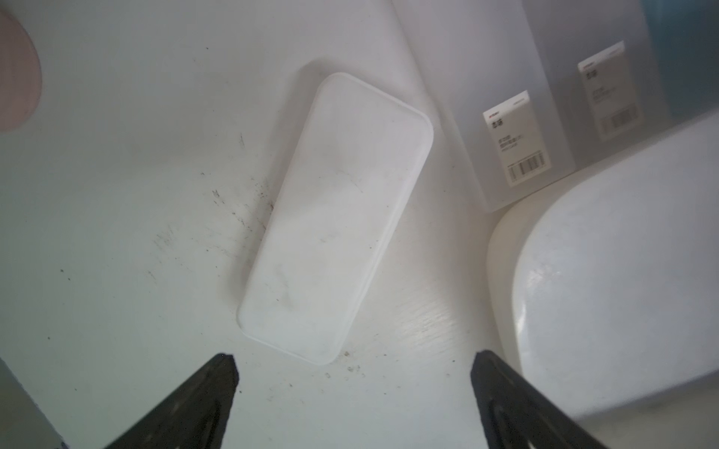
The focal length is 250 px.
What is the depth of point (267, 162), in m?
0.208
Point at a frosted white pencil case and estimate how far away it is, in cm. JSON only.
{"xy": [334, 218], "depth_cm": 18.7}
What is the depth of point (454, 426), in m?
0.245
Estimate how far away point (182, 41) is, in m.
0.196
